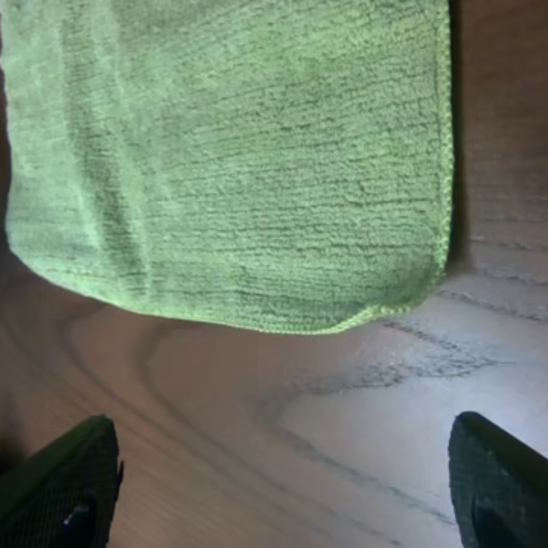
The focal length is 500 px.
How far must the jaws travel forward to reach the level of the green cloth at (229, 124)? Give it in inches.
The forward distance from the fingertips along the approach axis to the green cloth is 4.9 in.
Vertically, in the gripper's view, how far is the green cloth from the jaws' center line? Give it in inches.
In the end effector frame, the vertical misalignment between the approach axis and the green cloth is 1.7 in up.
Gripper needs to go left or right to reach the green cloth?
To reach the green cloth, the hand has to go left.
